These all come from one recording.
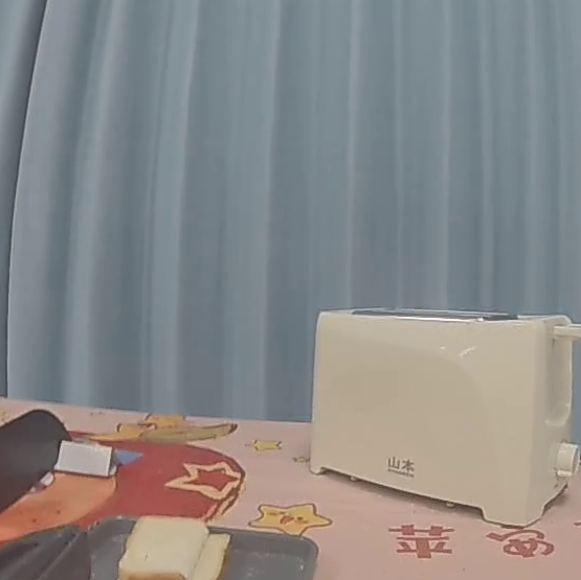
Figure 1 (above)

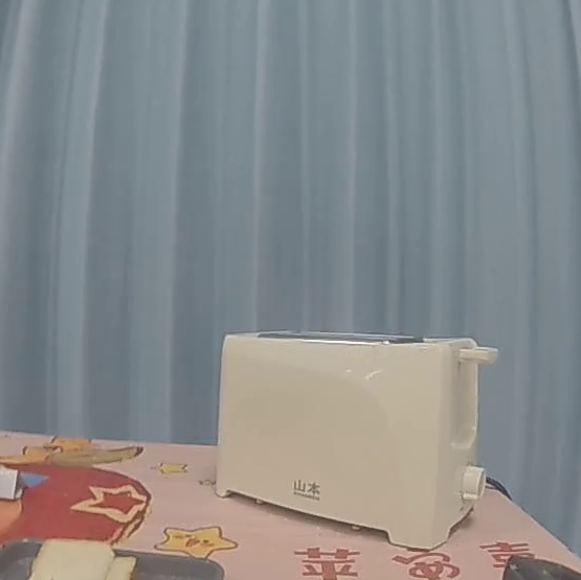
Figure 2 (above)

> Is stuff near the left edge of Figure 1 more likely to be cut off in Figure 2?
Yes
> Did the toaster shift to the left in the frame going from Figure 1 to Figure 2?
Yes
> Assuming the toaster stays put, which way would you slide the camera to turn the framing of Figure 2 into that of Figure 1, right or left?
Left
